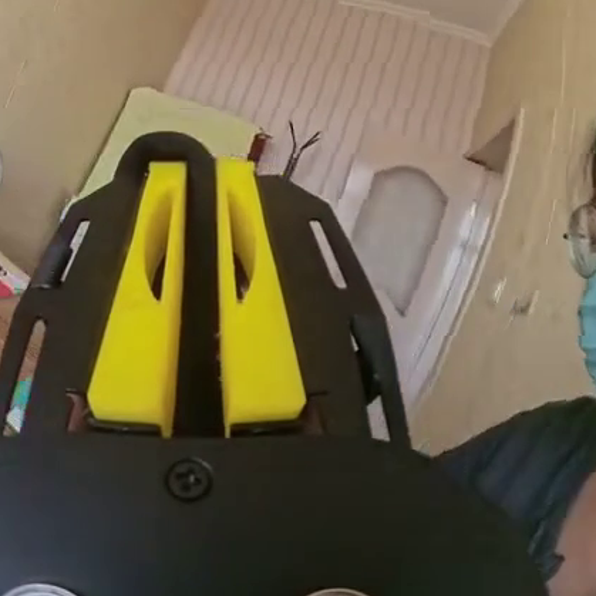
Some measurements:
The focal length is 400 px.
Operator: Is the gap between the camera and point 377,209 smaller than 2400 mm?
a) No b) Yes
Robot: a
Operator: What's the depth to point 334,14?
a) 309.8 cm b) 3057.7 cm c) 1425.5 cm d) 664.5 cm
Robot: a
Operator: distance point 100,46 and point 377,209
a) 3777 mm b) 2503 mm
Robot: b
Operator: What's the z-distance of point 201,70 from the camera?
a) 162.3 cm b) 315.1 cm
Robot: b
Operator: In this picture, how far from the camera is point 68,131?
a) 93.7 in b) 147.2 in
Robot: a
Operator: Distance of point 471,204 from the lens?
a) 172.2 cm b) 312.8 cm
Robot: b
